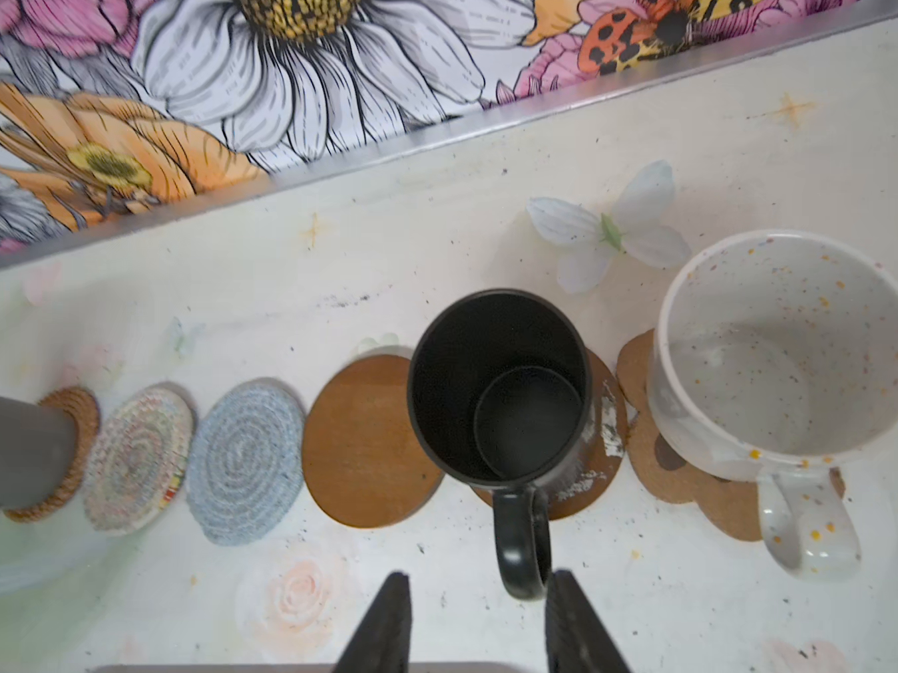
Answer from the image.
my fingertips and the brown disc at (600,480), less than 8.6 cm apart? no
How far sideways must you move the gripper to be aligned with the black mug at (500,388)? right 1.8 cm
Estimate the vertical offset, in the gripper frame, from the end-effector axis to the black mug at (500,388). down 6.4 cm
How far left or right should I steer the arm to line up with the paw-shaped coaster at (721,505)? right 13.4 cm
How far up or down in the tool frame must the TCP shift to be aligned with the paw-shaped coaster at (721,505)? down 9.5 cm
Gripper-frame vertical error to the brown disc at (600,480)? down 9.4 cm
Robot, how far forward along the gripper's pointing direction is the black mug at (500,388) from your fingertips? 17.6 cm
